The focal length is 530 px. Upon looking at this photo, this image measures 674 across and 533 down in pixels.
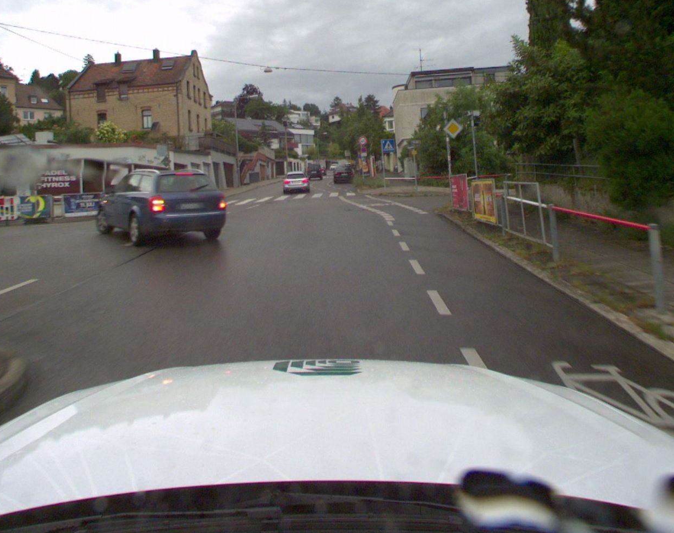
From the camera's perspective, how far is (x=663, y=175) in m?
8.18

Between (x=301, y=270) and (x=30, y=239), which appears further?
(x=30, y=239)

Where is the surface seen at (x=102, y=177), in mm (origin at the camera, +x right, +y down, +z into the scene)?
(-11937, -4345, 25913)

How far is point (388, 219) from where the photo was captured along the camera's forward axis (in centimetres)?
1452

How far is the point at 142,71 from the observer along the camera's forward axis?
51.7 meters

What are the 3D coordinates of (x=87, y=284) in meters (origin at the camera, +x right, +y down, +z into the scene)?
(-3.28, 0.22, 6.92)

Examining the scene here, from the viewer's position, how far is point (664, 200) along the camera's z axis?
27.0 ft

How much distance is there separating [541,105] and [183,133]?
4364cm

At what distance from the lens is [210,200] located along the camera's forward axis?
379 inches

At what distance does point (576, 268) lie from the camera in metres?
7.07

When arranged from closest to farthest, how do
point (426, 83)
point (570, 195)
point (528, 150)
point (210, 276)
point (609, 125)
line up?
point (210, 276)
point (609, 125)
point (570, 195)
point (528, 150)
point (426, 83)

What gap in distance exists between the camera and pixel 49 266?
816 cm

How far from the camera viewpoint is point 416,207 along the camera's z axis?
18.1 metres

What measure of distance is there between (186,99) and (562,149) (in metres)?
45.3

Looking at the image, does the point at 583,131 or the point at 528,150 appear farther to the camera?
the point at 528,150

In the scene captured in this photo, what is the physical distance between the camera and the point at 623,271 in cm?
694

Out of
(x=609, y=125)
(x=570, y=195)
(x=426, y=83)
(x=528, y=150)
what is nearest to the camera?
(x=609, y=125)

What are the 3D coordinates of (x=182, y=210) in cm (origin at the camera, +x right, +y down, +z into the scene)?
(-281, -98, 939)

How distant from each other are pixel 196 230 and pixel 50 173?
62.7ft

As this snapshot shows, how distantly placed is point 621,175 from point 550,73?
12.6 feet

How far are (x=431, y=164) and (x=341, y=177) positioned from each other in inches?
525

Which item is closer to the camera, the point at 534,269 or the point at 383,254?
the point at 534,269

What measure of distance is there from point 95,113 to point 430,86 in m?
32.9
